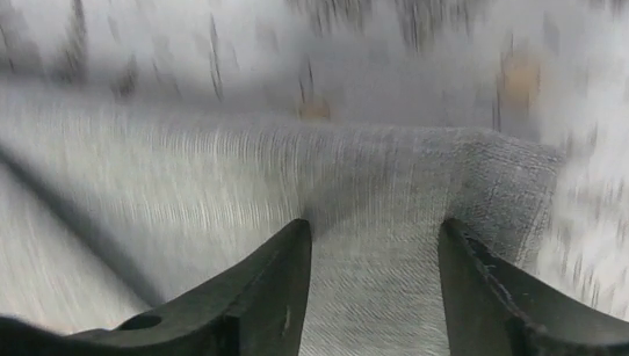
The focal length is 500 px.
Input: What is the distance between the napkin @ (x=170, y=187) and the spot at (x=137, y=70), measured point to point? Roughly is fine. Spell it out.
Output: thirty-eight millimetres
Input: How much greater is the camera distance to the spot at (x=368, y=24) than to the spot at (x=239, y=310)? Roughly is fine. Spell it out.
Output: fifty-five millimetres
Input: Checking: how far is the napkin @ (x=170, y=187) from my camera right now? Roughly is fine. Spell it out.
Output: one hundred fifty-nine millimetres
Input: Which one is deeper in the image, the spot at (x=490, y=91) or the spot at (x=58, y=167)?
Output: the spot at (x=58, y=167)
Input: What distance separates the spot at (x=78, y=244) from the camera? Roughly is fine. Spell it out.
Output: one hundred eighty-two millimetres
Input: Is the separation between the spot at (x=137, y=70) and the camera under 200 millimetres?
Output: yes
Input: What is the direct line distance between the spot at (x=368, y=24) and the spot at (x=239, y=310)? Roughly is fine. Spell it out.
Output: eighty-nine millimetres
